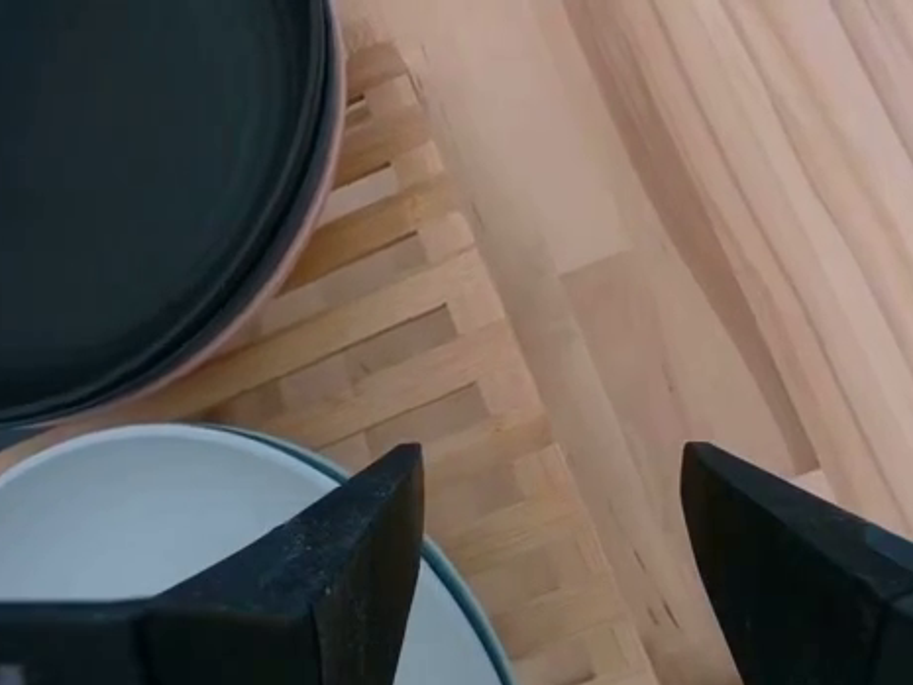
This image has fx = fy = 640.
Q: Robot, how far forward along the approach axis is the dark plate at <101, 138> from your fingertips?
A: about 0.119 m
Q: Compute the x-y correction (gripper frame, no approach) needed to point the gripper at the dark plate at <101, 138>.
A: left by 0.139 m, up by 0.051 m
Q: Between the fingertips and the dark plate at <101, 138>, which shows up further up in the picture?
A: the dark plate at <101, 138>
